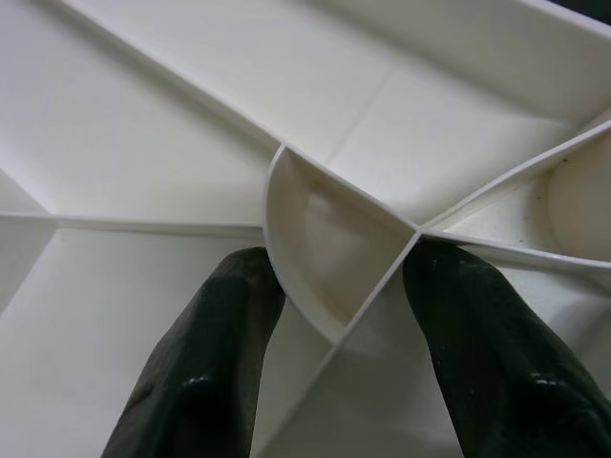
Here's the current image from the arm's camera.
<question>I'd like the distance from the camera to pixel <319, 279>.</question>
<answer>It's about 110mm away.</answer>
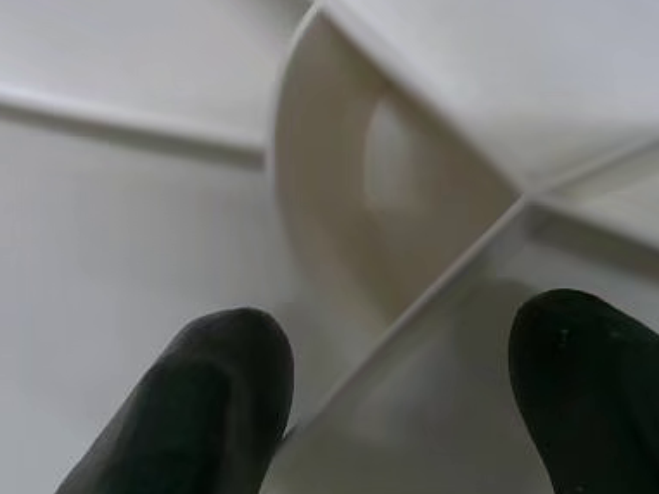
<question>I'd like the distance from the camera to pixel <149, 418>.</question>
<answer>It's about 67mm away.</answer>
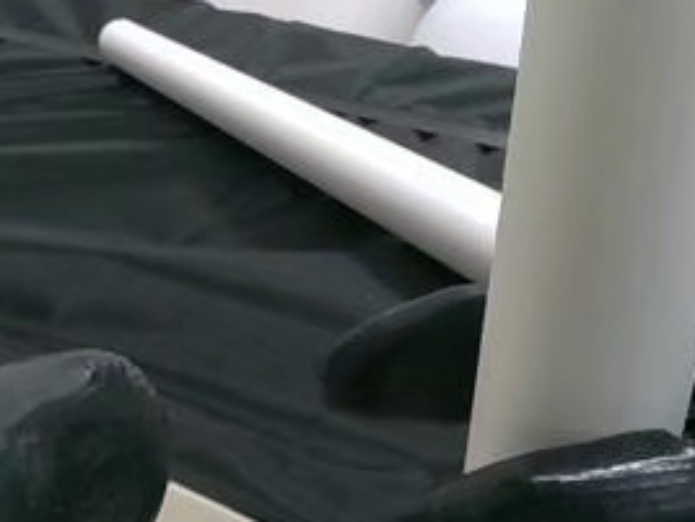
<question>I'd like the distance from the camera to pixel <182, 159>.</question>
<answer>It's about 534mm away.</answer>
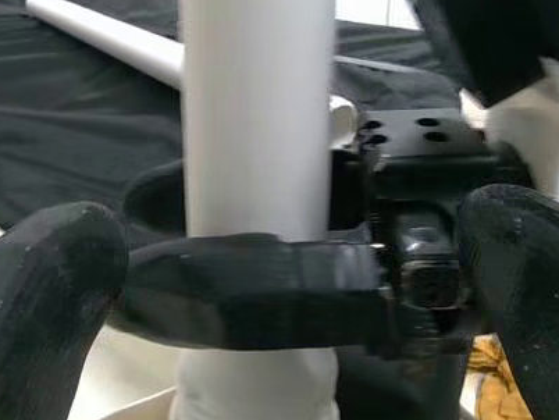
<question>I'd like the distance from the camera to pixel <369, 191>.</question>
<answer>It's about 142mm away.</answer>
